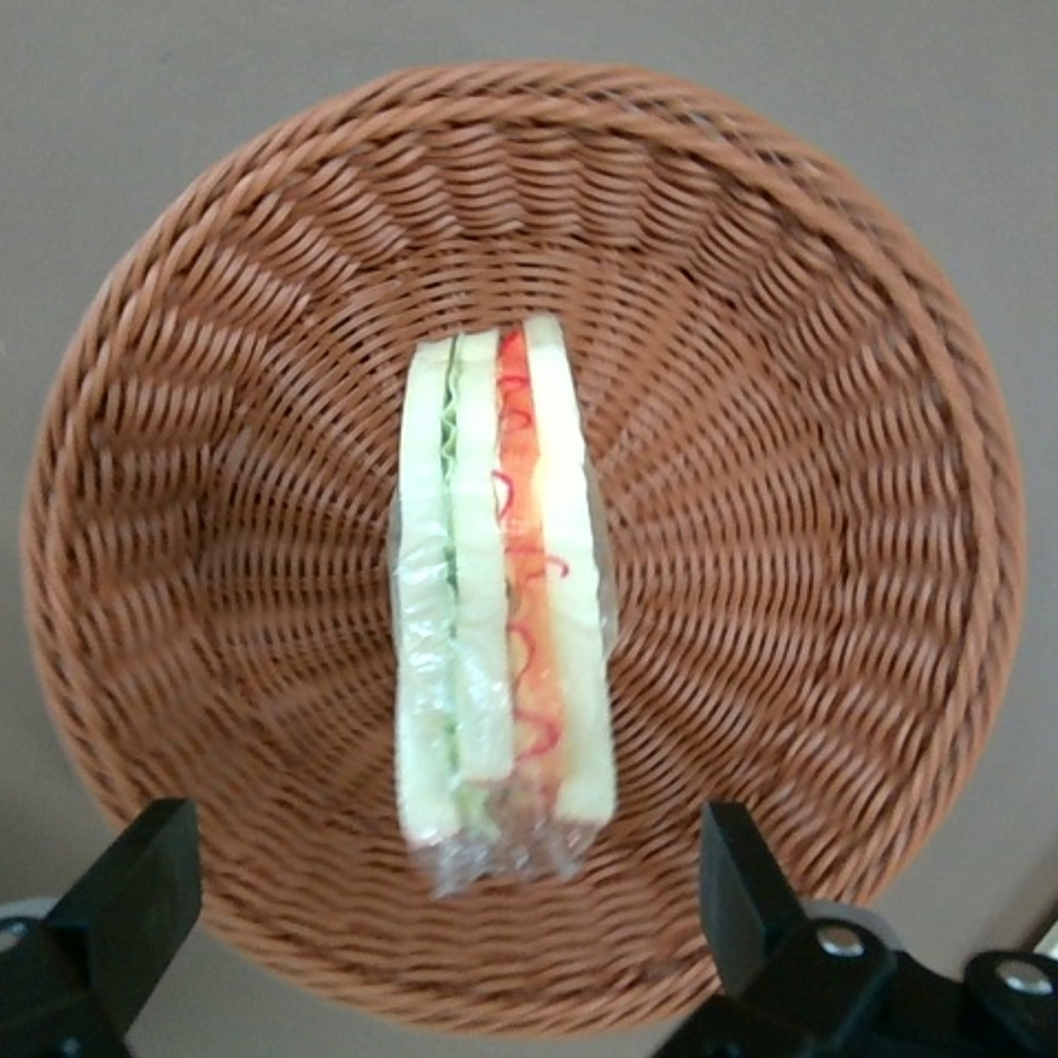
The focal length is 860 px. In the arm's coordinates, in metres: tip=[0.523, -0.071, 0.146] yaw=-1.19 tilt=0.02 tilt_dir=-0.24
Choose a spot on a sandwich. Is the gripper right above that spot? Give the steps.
Sandwich: at (503, 602)
Where the gripper would land: (461, 771)
Gap right in the image ≈ 0.009 m
Gap up in the image ≈ 0.031 m
Image right, in the arm's axes = (cos(yaw), sin(yaw)) = (cos(-1.19), sin(-1.19)) = (0.372, -0.928)
Image up, in the arm's axes = (-sin(yaw), cos(yaw)) = (0.928, 0.372)
Move = gap right × image right + gap up × image up = 0.009 × (0.372, -0.928) + 0.031 × (0.928, 0.372) = (0.032, 0.003) m
New position = tip + move = (0.523, -0.071) + (0.032, 0.003) = (0.555, -0.068) m
Distance to move = √(0.032² + 0.003²) = 0.032 m
Lined up (within 0.02 m)? 0.032 ≥ 0.02, so no
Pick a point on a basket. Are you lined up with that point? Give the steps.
Basket: at (206, 333)
Where the gripper would land: (461, 771)
Gap right in the image ≈ -0.079 m
Gap up in the image ≈ 0.101 m
Image right, in the arm's axes = (cos(yaw), sin(yaw)) = (cos(-1.19), sin(-1.19)) = (0.372, -0.928)
Image up, in the arm's axes = (-sin(yaw), cos(yaw)) = (0.928, 0.372)
Move = gap right × image right + gap up × image up = -0.079 × (0.372, -0.928) + 0.101 × (0.928, 0.372) = (0.064, 0.111) m
New position = tip + move = (0.523, -0.071) + (0.064, 0.111) = (0.587, 0.040) m
Distance to move = √(0.064² + 0.111²) = 0.128 m
Lined up (within 0.02 m)? 0.128 ≥ 0.02, so no
